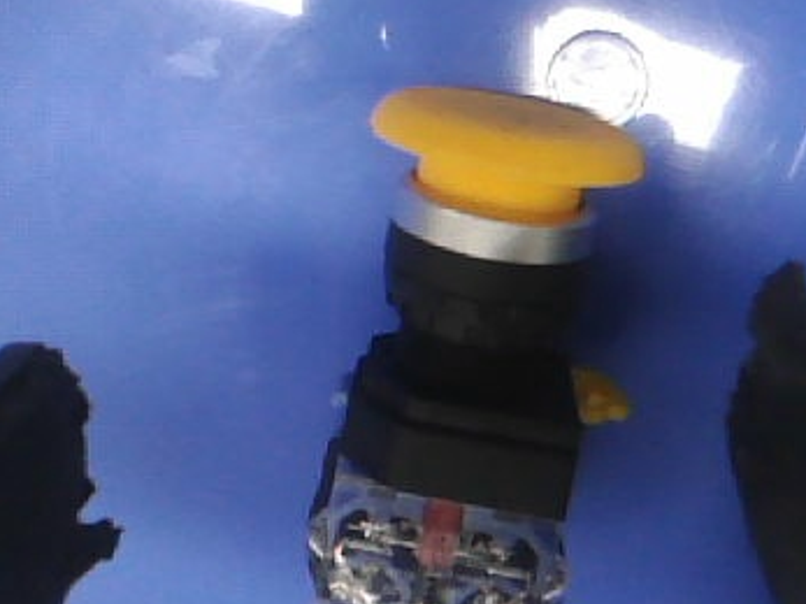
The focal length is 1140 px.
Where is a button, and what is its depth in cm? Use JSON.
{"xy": [461, 407], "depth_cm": 15.2}
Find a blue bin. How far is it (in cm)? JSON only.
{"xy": [10, 105], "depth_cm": 18.0}
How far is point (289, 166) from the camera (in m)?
0.180
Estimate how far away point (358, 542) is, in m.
0.154
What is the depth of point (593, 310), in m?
0.180
